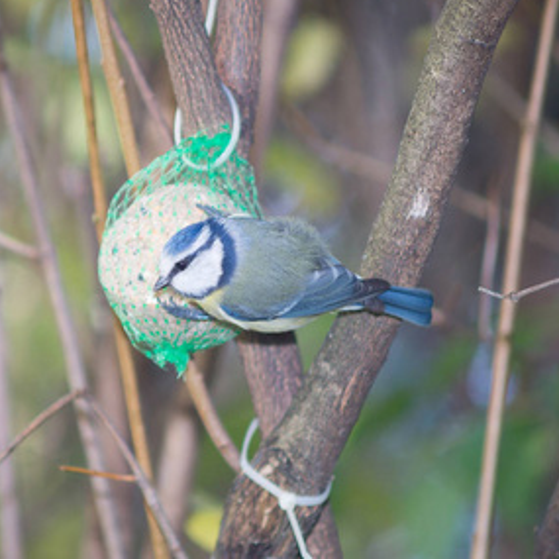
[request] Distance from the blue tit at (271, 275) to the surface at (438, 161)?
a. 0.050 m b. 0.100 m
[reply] b
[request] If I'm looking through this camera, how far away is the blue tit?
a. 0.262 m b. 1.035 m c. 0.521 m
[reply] c
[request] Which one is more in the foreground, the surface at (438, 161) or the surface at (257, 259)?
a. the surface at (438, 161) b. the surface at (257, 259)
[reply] a
